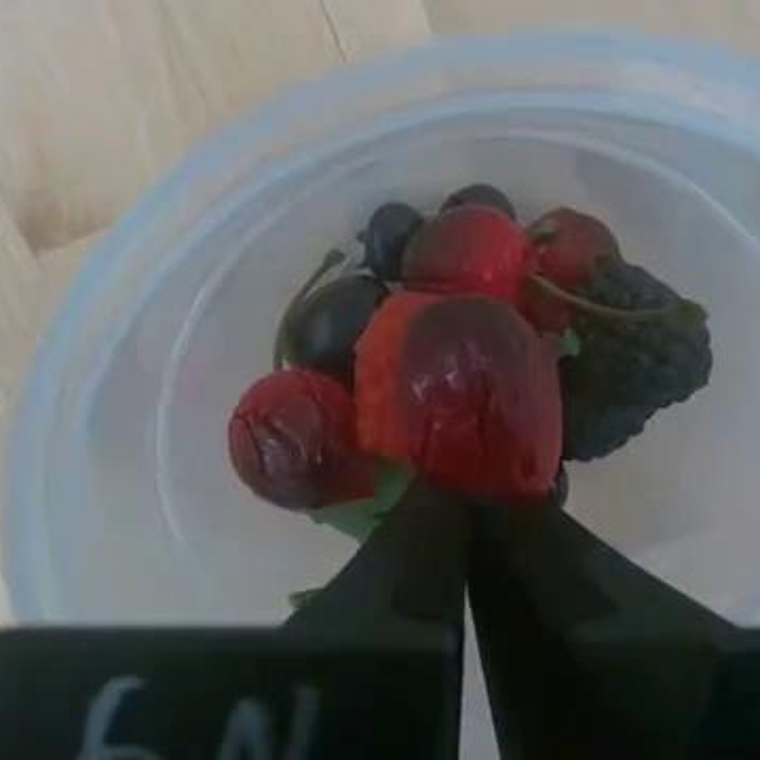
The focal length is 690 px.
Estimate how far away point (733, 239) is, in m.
0.144
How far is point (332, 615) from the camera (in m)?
0.060
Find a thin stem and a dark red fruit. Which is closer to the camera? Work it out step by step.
Thin stem: pixel (334, 256), depth ≈ 14.3 cm
Dark red fruit: pixel (465, 254), depth ≈ 11.2 cm
Comparison: 11.2 < 14.3
Closer: dark red fruit
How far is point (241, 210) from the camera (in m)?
0.141
